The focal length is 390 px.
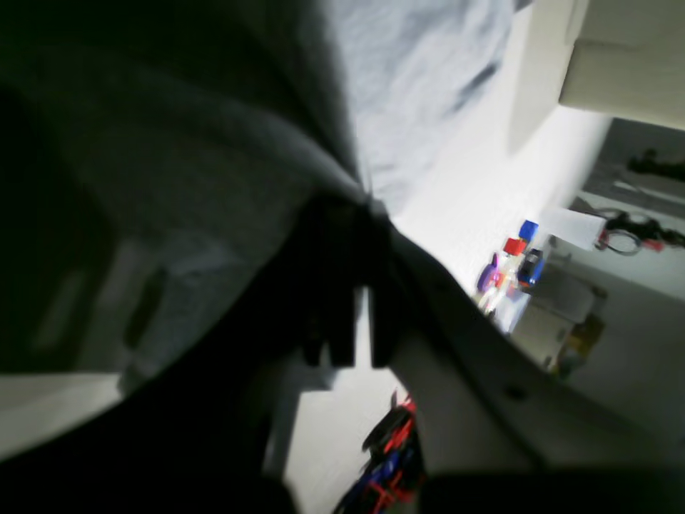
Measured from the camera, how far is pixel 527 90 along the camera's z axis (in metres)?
0.503

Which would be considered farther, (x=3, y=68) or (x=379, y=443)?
(x=379, y=443)

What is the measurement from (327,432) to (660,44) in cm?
65.5

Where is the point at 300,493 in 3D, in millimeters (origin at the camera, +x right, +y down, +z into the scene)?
(-49, 280, 464)

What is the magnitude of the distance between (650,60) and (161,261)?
66.4 centimetres

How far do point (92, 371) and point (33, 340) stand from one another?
0.100ft

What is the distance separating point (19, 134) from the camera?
0.119 m

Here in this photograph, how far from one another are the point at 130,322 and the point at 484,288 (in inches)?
25.69

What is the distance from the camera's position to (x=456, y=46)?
313 mm

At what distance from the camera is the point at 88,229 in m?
0.145

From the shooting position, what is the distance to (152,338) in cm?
18.3

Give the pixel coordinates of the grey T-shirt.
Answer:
[242, 207]

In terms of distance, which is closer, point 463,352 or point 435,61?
point 463,352

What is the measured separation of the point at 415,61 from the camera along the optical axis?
0.278 m

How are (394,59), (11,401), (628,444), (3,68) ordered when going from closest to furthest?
(628,444) → (3,68) → (11,401) → (394,59)

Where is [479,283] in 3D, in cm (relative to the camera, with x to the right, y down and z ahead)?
(25.3, 4.9, 71.3)

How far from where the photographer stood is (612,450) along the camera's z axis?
0.157 feet

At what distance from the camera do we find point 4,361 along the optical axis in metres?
0.141
